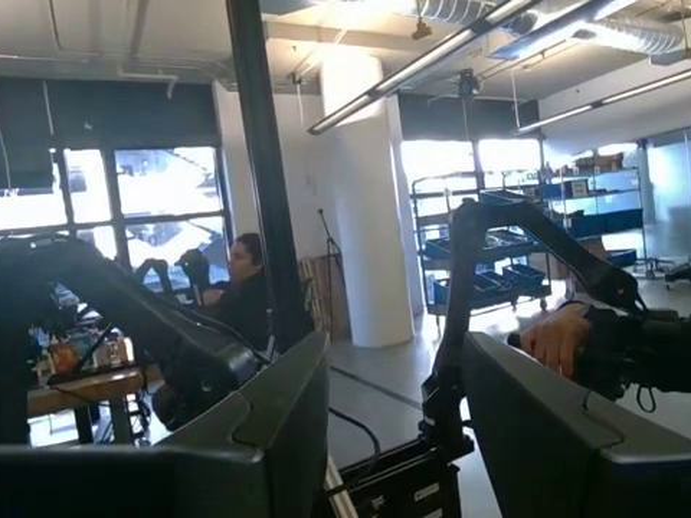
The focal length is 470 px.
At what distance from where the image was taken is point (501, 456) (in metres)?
0.083

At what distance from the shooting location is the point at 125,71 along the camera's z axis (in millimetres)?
4377

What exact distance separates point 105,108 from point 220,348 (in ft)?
15.617

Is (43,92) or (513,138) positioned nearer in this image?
(43,92)

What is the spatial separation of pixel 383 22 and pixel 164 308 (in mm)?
4009

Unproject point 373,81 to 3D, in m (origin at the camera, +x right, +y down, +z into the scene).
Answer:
(0.267, -1.679, 4.406)

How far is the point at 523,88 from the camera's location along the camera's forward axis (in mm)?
5501

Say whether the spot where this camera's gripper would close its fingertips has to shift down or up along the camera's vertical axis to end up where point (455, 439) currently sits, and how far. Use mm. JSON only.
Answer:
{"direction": "down", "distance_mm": 272}

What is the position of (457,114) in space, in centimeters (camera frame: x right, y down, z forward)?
(133.7, -173.1, 554.7)

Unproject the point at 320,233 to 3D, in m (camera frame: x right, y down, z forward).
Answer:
(-0.271, -0.274, 5.109)

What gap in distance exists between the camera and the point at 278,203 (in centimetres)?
62.1

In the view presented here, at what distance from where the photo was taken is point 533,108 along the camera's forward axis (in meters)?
5.768

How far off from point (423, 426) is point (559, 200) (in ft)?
17.983

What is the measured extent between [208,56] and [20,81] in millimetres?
1595

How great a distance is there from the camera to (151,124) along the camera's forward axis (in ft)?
15.032

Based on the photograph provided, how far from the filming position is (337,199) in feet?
15.838

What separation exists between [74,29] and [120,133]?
97.1 cm

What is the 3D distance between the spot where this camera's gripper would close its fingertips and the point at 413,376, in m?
3.868

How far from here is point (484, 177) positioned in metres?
5.501

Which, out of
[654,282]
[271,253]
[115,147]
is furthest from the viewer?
[654,282]

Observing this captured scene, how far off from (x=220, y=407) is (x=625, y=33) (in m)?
4.666

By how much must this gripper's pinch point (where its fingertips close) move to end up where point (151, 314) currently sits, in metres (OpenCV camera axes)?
(-0.197, 0.033, 0.338)

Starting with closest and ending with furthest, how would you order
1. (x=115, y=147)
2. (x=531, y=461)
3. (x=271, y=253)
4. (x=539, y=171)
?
(x=531, y=461) < (x=271, y=253) < (x=115, y=147) < (x=539, y=171)

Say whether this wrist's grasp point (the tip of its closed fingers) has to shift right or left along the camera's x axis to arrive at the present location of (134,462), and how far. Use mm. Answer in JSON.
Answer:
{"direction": "left", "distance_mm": 29}

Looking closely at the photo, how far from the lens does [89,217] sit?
4.165 meters

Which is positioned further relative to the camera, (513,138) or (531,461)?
(513,138)

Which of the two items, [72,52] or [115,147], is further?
[115,147]
